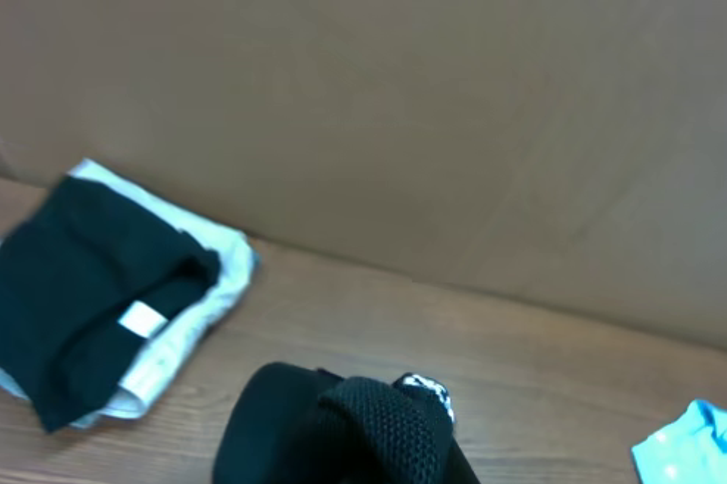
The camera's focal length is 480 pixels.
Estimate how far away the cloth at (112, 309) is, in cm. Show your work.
Physical size ≈ 21.6 cm
Edge pixels: (16, 230), (181, 365)
Size in the image = sqrt((181 - 16)^2 + (365 - 230)^2) = 213 px
Depth = focal length * physical size / size in the image = 480 * 21.6 / 213 = 48.7 cm
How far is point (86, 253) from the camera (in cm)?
49.3
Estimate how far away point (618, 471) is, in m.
0.70
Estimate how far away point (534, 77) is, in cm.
47.9
